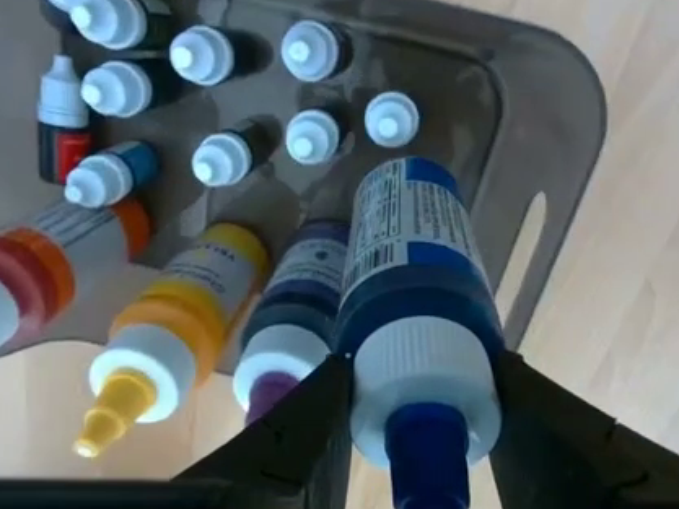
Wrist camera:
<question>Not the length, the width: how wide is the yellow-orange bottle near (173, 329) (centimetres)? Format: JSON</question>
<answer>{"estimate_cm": 3.3}</answer>
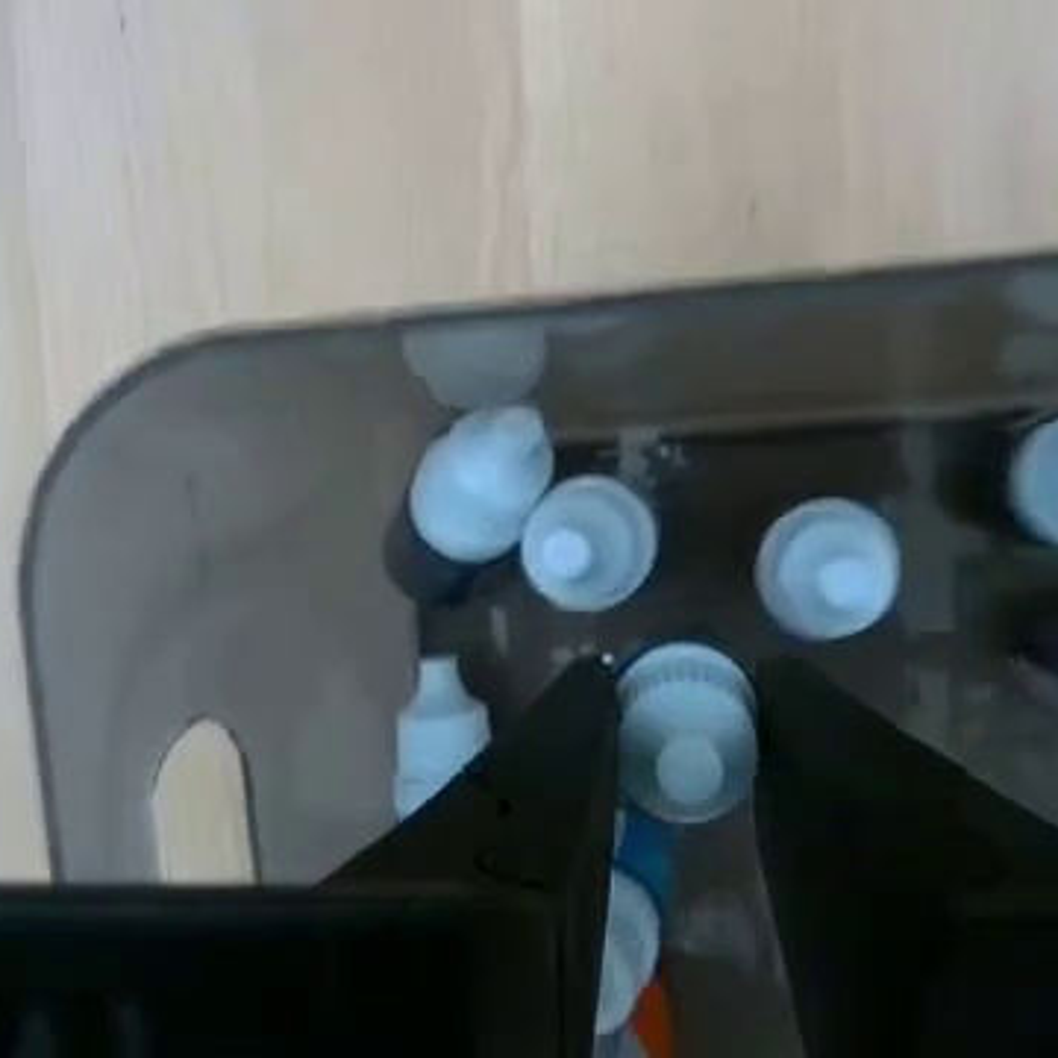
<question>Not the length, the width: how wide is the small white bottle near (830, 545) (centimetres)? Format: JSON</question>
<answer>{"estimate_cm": 1.7}</answer>
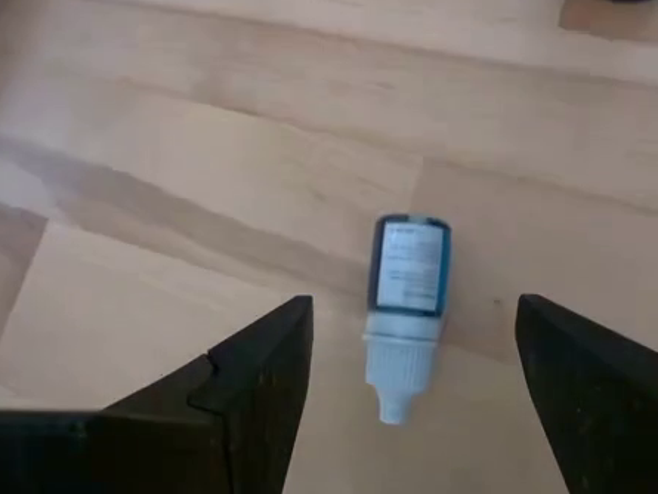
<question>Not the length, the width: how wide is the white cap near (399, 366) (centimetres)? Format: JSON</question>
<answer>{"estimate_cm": 1.4}</answer>
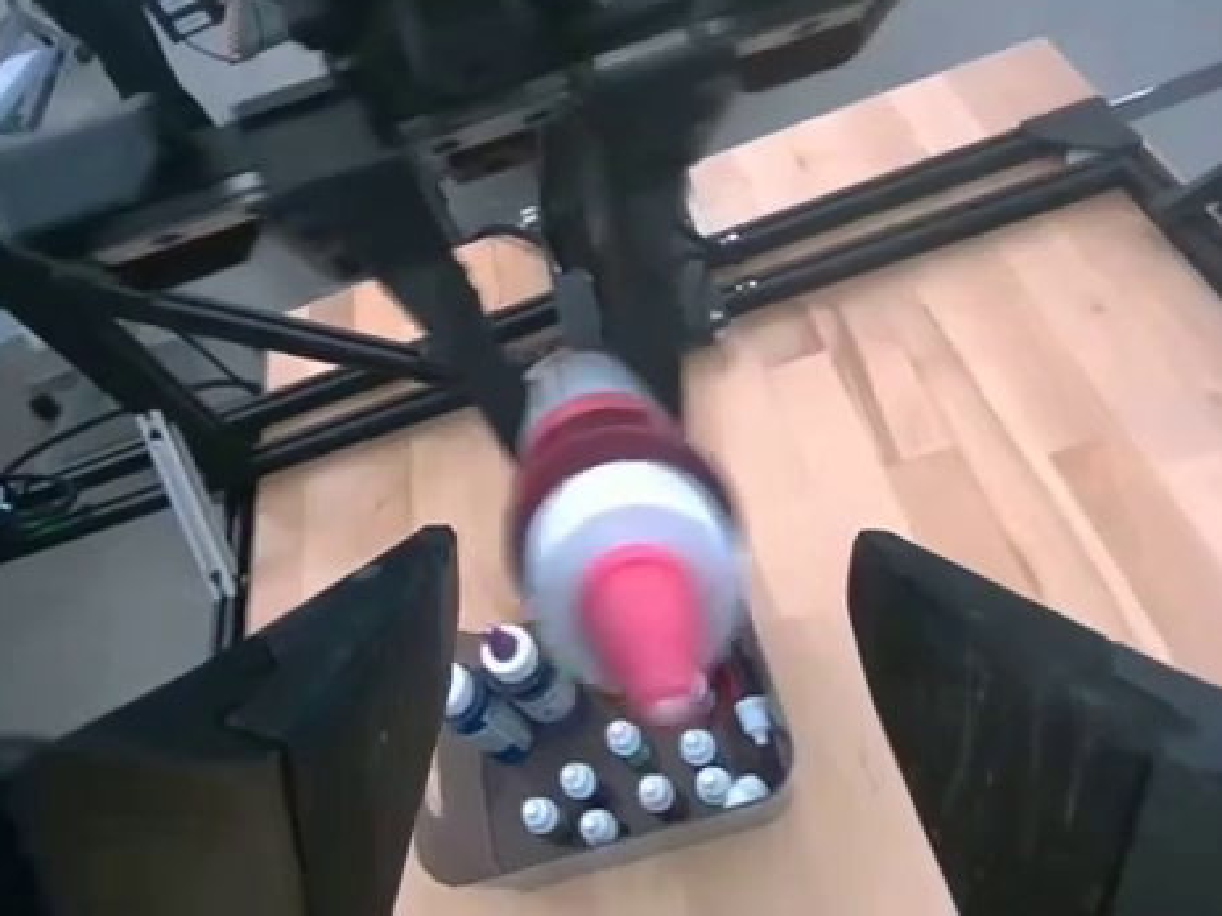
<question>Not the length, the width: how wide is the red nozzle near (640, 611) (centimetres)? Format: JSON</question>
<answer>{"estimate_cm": 1.3}</answer>
